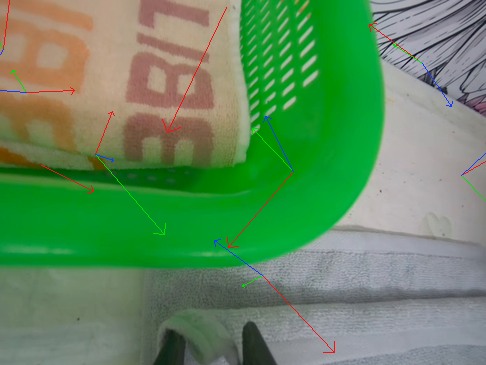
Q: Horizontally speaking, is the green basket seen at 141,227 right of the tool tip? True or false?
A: False.
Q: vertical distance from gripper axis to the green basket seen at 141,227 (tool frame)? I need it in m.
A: Up: 0.062 m.
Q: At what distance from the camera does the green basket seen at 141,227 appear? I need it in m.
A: 0.049 m.
